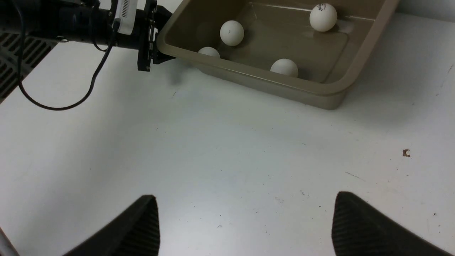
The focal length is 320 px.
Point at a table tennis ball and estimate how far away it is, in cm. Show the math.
Location: (322, 15)
Edges: (309, 17), (337, 17)
Apparent size = 337 - 309 = 28 px
Actual size ≈ 4.1 cm
Depth = focal length * actual size / apparent size = 320 * 4.1 / 28 = 46.9 cm
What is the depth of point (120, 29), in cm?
47.0
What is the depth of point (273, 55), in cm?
52.2
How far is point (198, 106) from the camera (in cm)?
52.8
